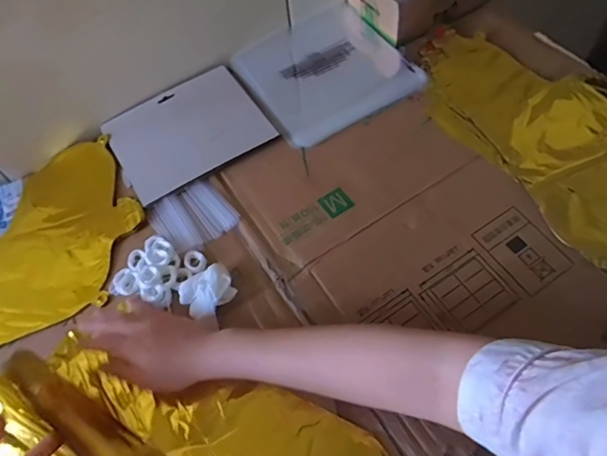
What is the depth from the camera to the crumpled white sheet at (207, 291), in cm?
51.0
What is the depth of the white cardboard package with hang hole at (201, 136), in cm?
63.6
